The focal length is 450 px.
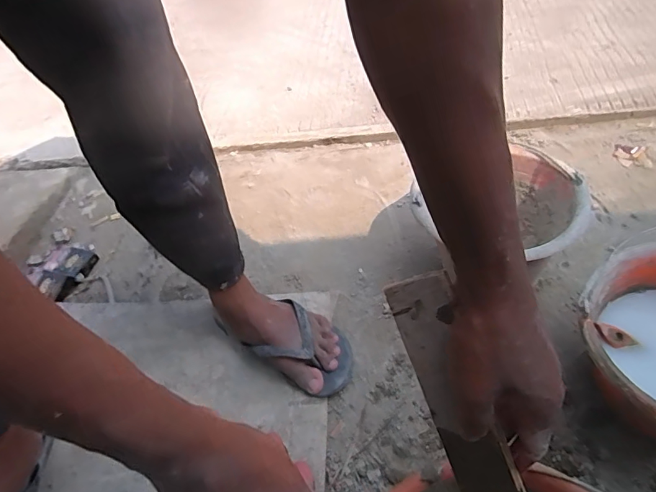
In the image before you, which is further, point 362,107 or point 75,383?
point 362,107

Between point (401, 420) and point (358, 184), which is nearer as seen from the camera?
point (401, 420)

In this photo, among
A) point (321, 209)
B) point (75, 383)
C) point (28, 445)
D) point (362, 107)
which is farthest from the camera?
point (362, 107)

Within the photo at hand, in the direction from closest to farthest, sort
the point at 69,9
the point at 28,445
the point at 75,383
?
1. the point at 75,383
2. the point at 69,9
3. the point at 28,445

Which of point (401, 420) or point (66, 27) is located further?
point (401, 420)

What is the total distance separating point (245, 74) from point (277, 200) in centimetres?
53.9

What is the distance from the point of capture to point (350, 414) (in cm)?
60.8

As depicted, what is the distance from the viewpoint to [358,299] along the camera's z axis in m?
0.730

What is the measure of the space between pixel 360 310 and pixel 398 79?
50.8cm

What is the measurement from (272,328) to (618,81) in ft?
3.181

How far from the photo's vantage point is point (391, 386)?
625mm

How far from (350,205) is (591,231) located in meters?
0.446

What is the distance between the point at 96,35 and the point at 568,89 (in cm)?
100.1

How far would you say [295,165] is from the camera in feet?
3.287

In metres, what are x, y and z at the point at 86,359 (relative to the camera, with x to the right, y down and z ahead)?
(-0.124, 0.060, 0.250)

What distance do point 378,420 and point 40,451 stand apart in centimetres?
42.1

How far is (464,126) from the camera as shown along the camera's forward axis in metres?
0.237

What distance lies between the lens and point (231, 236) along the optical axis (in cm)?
63.9

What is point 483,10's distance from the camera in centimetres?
22.5

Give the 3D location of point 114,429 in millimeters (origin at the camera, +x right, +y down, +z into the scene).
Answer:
(-103, 90, 233)

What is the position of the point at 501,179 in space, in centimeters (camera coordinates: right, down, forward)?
(9.7, -3.7, 24.2)

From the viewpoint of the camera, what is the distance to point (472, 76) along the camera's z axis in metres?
0.230

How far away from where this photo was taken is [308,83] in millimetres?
1190
